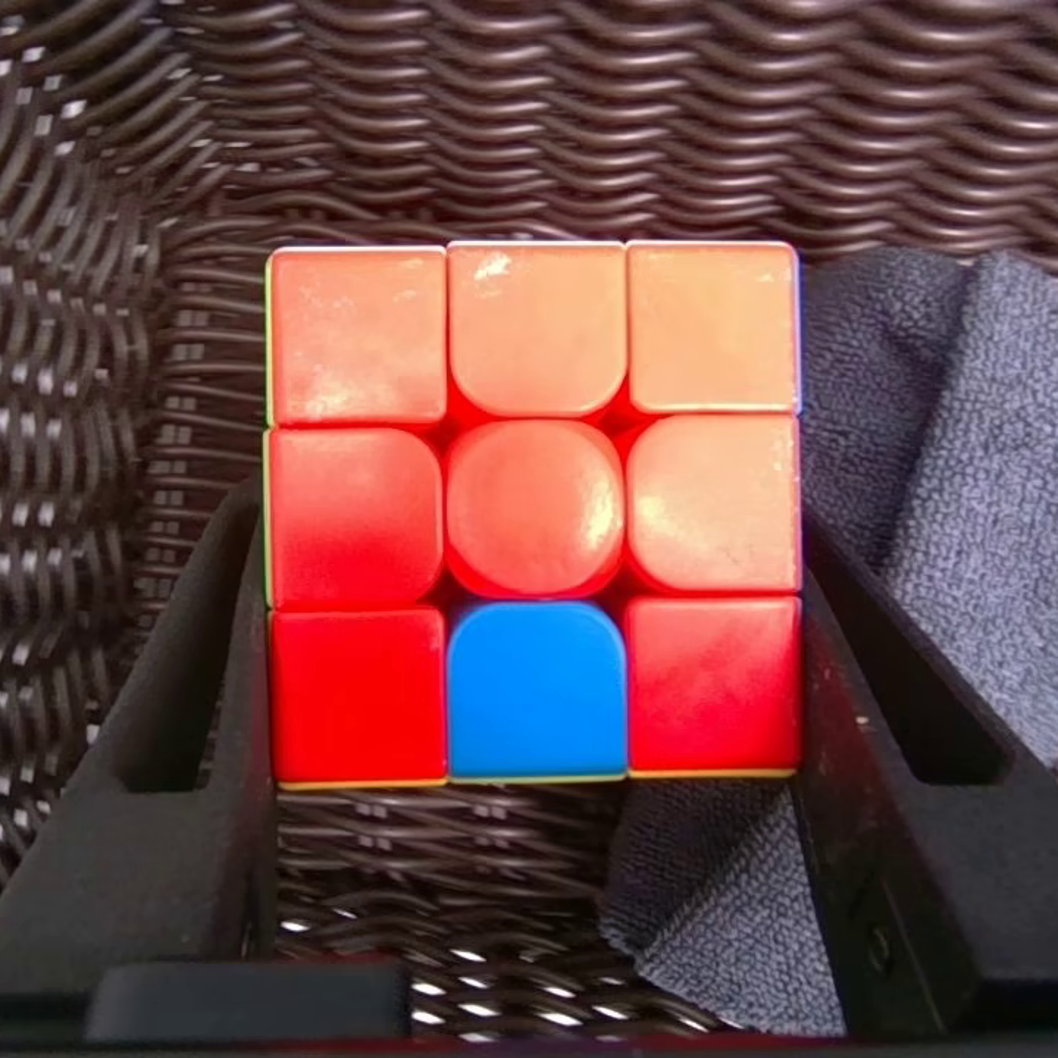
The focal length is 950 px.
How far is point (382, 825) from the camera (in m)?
0.177
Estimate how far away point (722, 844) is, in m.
0.145
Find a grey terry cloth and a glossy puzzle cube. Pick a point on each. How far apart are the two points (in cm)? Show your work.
Grey terry cloth: at (982, 484), depth ≈ 13.5 cm
Glossy puzzle cube: at (532, 507), depth ≈ 10.5 cm
Difference across the image ≈ 6.8 cm
Depth difference = 13.5 − 10.5 = 3.0 cm
Straight-line distance = √(difference across the image² + depth difference²) = √(6.8² + 3.0²) = 7.4 cm
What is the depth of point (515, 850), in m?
0.177
